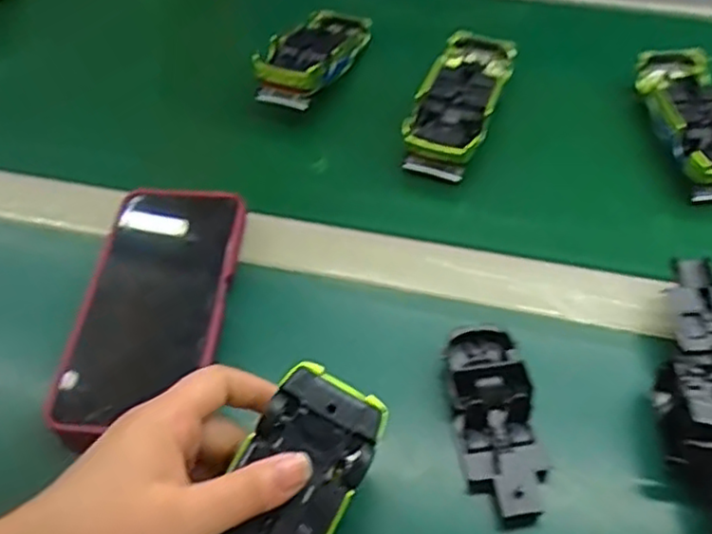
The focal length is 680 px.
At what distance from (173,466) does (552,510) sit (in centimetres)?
18.6

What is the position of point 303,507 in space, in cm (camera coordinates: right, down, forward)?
(-2.3, 10.3, 29.2)

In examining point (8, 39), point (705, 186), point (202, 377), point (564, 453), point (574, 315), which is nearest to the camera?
point (202, 377)

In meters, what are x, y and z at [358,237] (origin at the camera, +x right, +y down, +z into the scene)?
(0.002, -0.019, 0.438)

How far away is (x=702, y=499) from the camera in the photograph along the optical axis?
330mm

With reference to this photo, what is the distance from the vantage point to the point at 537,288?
1.319ft

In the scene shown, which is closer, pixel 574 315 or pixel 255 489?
pixel 255 489

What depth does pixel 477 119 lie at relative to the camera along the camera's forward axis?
471mm

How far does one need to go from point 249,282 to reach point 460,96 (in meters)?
0.201

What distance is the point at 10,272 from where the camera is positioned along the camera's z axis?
1.653ft

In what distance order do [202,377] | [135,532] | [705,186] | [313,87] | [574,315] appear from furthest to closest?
[313,87]
[705,186]
[574,315]
[202,377]
[135,532]

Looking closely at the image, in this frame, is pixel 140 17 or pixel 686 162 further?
pixel 140 17

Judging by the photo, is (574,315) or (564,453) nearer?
(564,453)

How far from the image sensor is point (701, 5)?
576 mm

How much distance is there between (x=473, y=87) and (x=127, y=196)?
0.816 feet

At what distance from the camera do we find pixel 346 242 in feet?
1.429

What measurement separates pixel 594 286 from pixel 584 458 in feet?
0.352

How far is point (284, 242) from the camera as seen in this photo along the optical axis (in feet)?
1.443

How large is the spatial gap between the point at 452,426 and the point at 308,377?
92 mm

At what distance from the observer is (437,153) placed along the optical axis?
0.459m

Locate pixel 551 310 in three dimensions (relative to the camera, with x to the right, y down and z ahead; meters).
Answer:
(0.113, 0.025, 0.392)

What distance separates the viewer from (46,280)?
506 mm

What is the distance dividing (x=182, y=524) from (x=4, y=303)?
35.2cm
